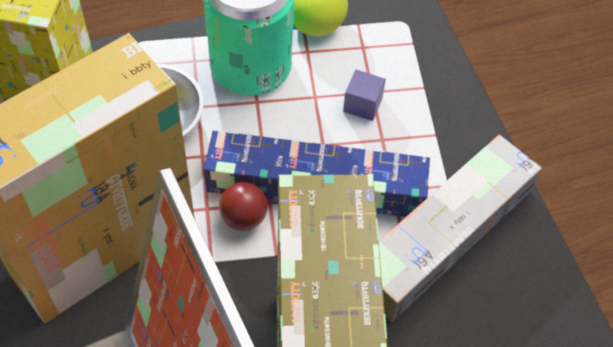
the cube at 363,95 distance from viewpoint (meters): 0.863
the spot at pixel 349,110–the ball at 243,207 distance (meters): 0.164
deeper of the spot at pixel 200,324 and the ball at 243,207: ball at 243,207
the spot at pixel 602,118/the box at 302,157 closer to camera: box at 302,157
depth at the spot at pixel 71,55 (meters): 0.775
depth at the spot at pixel 40,3 (meters): 0.721
the spot at pixel 381,248 z-depth (meters): 0.768
